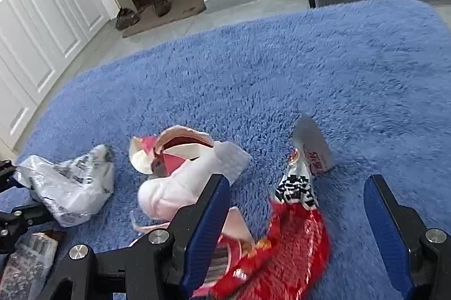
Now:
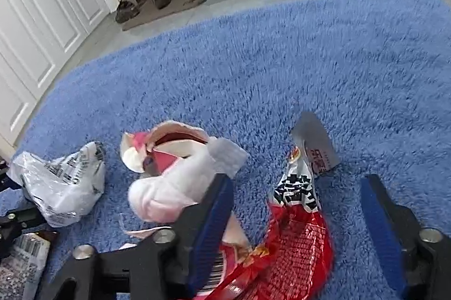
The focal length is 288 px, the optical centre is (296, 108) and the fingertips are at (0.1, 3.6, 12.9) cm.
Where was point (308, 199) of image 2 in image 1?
[307, 197]
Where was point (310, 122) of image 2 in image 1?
[308, 127]
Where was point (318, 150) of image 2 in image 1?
[316, 153]
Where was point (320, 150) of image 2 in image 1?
[317, 152]
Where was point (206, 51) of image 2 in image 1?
[209, 60]
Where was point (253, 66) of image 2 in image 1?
[255, 75]
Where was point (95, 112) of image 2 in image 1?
[100, 118]
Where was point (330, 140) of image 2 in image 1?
[327, 144]
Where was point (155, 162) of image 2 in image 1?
[164, 164]
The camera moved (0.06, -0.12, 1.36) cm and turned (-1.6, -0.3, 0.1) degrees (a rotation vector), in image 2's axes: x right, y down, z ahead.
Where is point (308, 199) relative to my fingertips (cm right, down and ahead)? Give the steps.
Match in image 1: (307, 197)
Lens distortion: small
Corrected for the turn = (307, 197) rotated by (1.6, 0.3, -0.1) degrees = (309, 188)
Shift in y = 188 - 199 = -11 px
Pixels from centre = 188 - 108 = 80 px
Depth = (focal length · move down - pixels from centre · move ahead) / shift = (288 · (-0.12) - 80 · 1.36) / (-11) = (-34.56 - 108.8) / (-11) = -143.36 / (-11) = 13.0 cm
Right of the camera ≈ 0.6 cm
Down from the camera ≈ 4.3 cm
From the fingertips = (right, down, depth) - fingertips = (0.6, 4.3, 13.0) - (0.1, 3.6, 12.9) = (0.5, 0.7, 0.1) cm
Between the fingers? yes
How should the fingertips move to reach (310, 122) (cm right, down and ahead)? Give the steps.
Match in image 1: (308, 127)
Lens distortion: small
Corrected for the turn = (308, 127) rotated by (1.6, 0.3, -0.1) degrees = (310, 119)
Shift in y = 119 - 122 = -3 px, too small to triangulate
Depth ≈ 15.2 cm
Right of the camera = (x - centre x) · depth / focal length = (310 - 296) · 15.2 / 288 = 0.7 cm
Down from the camera = (y - centre y) · depth / focal length = (122 - 108) · 15.2 / 288 = 0.7 cm
From the fingertips = (right, down, depth) - fingertips = (0.7, 0.7, 15.2) - (0.1, 3.6, 12.9) = (0.6, -2.9, 2.3) cm
Between the fingers? no
